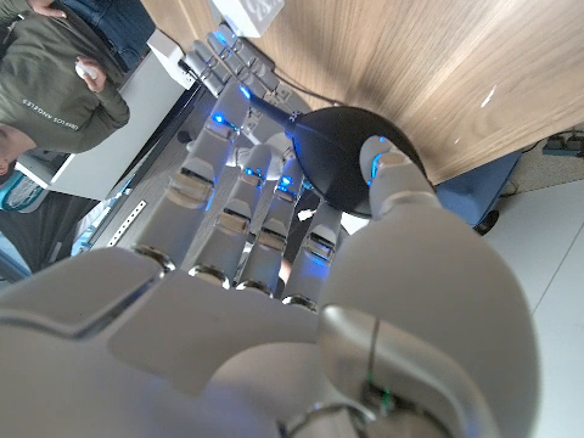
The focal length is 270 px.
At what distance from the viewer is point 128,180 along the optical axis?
217.0cm

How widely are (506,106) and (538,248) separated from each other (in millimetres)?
1488

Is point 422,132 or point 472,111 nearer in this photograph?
point 472,111

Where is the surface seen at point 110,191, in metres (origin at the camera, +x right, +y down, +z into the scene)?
(-1.398, -0.193, 2.155)

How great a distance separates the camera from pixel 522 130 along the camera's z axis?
270 millimetres

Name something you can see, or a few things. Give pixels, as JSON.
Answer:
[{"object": "dark dome", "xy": [344, 153]}]

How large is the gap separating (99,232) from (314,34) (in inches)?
92.37

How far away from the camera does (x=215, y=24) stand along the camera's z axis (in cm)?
51.2

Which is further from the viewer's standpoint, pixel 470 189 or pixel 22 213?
pixel 22 213

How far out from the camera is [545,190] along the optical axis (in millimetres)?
1466

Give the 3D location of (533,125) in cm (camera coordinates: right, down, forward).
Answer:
(23.9, -8.5, 25.7)

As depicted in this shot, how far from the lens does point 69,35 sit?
4.264 ft

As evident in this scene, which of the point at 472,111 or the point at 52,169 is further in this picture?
the point at 52,169

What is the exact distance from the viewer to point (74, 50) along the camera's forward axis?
1.30 m

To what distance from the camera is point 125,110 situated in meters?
1.60

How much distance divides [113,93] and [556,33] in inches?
69.30

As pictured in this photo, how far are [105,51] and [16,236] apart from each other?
4.903 ft

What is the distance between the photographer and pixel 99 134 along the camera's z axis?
5.173ft
